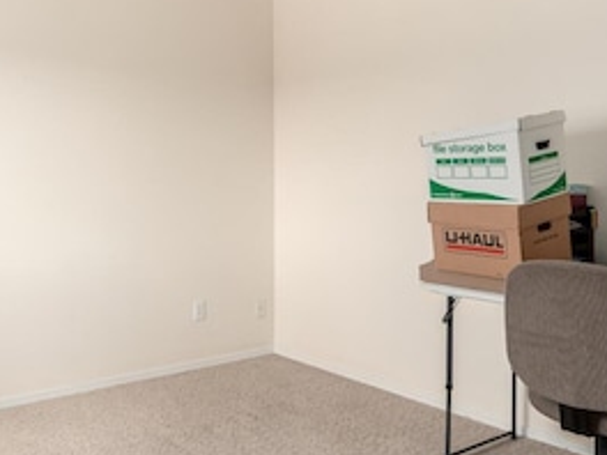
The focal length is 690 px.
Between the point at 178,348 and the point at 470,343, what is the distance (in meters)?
1.76

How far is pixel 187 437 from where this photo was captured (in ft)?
10.5

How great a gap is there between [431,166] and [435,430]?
1273 mm

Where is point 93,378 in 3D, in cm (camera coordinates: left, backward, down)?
(118, -386, 83)

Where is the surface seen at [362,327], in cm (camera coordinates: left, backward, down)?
(-33, -404, 57)

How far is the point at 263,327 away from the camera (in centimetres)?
463

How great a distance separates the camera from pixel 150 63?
13.0 ft

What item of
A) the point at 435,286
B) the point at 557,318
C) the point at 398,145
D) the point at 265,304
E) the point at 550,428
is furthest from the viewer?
the point at 265,304

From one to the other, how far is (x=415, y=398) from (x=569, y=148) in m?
1.54

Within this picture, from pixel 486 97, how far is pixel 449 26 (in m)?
0.43

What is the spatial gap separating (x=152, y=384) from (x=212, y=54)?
2028 mm

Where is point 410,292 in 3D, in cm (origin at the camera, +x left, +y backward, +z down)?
(-57, -376, 34)

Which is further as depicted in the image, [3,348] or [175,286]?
[175,286]

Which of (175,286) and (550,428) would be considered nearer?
(550,428)

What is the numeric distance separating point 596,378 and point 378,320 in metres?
1.82

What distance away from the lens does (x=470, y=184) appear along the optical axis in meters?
2.75

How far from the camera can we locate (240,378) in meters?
4.12

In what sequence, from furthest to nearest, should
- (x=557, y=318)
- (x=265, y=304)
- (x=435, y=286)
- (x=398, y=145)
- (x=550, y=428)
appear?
(x=265, y=304)
(x=398, y=145)
(x=550, y=428)
(x=435, y=286)
(x=557, y=318)

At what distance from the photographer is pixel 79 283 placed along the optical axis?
378 cm

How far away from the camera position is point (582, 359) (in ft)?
7.21

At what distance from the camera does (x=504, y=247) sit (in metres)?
2.62

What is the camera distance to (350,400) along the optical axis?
3724 mm

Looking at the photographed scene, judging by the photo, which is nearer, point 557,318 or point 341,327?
point 557,318
